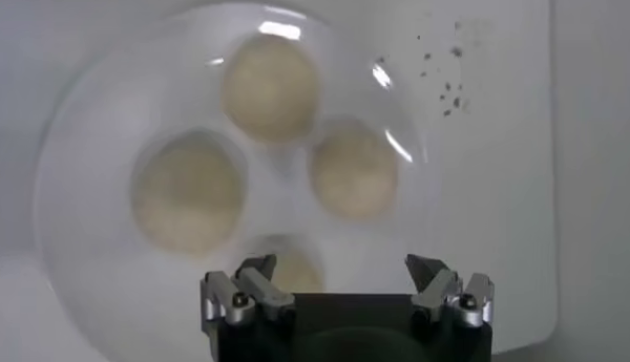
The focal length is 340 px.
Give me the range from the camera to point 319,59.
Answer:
~30.9 centimetres.
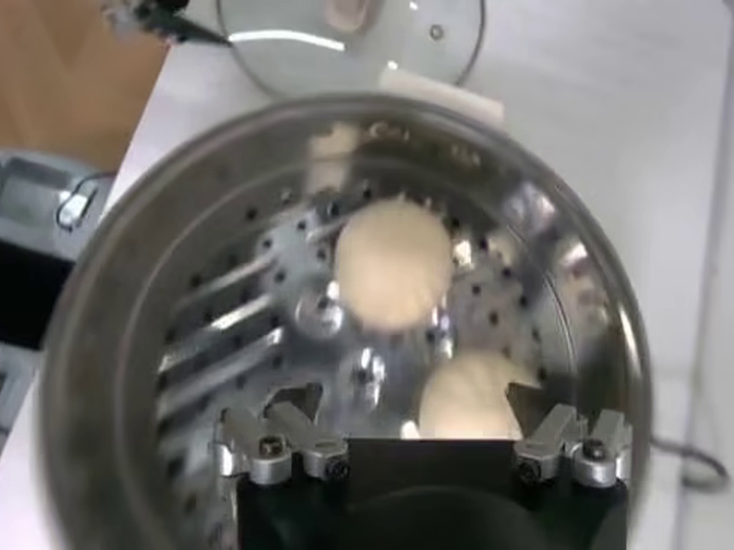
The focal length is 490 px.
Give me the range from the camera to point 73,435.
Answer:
~24.0 centimetres.
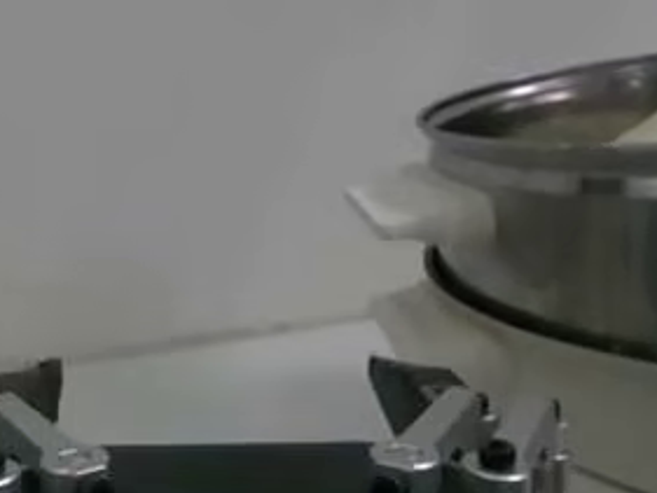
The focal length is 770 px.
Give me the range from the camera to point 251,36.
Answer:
~65.6 centimetres.
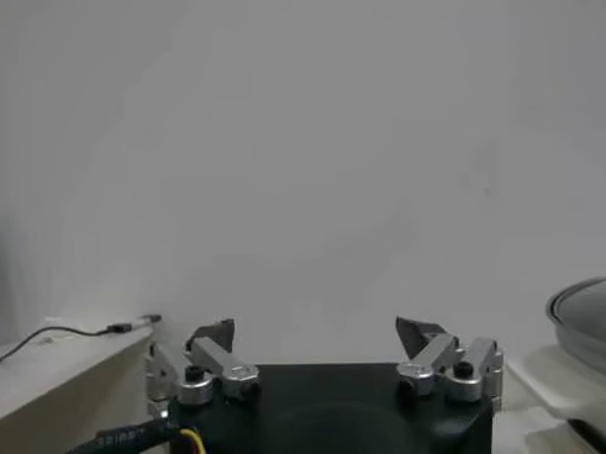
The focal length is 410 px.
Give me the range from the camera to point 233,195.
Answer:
~65.2 centimetres.
